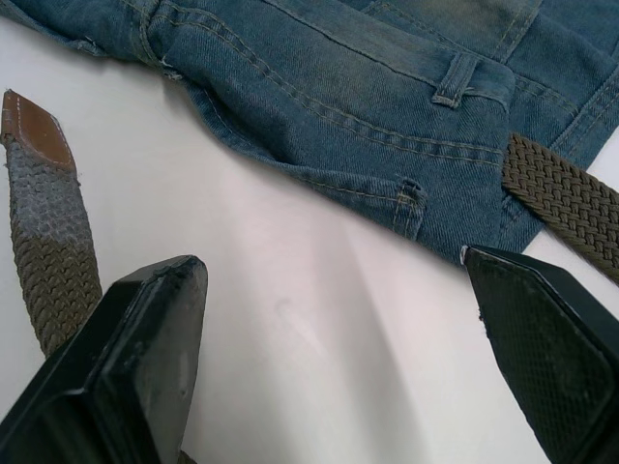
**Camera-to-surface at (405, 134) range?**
The surface at (405, 134) appears at a camera distance of 17.4 cm.

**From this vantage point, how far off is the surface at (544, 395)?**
The range from the camera to the surface at (544, 395) is 6.8 cm.

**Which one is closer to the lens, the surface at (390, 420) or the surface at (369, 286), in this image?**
Measured from the camera, the closer of the surface at (390, 420) and the surface at (369, 286) is the surface at (390, 420).

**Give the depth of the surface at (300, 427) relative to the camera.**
From the lens, the surface at (300, 427) is about 12.6 cm away.

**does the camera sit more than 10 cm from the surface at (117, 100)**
yep

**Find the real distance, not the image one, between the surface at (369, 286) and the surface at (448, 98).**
The 3D distance between the surface at (369, 286) and the surface at (448, 98) comes to 10.5 cm.

